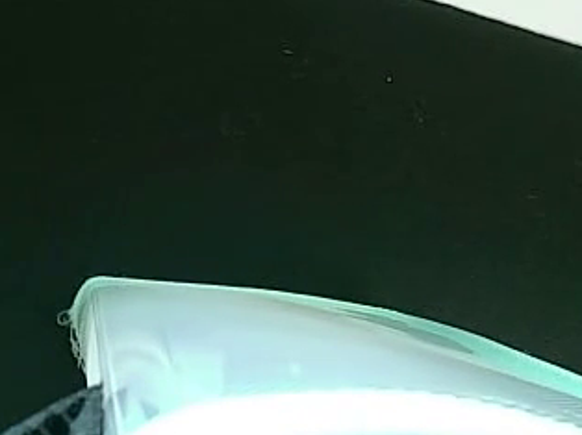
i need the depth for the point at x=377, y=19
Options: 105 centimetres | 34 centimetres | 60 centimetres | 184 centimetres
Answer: 34 centimetres
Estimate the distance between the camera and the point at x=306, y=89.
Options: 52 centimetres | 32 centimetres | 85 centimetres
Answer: 32 centimetres
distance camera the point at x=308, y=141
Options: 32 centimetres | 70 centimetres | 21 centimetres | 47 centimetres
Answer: 32 centimetres
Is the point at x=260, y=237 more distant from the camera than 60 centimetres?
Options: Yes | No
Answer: No
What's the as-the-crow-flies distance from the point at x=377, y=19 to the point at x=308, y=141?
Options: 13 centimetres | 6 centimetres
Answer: 6 centimetres
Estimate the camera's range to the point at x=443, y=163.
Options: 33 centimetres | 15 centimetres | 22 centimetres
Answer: 33 centimetres
